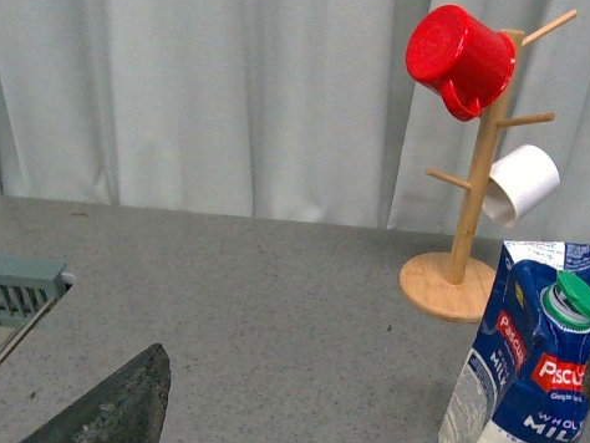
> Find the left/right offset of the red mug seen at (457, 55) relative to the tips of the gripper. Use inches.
The side-to-side move that centers the gripper on the red mug seen at (457, 55) is 3.8 inches to the right.
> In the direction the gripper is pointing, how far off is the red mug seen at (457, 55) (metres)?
The axial distance from the jaws to the red mug seen at (457, 55) is 0.355 metres.
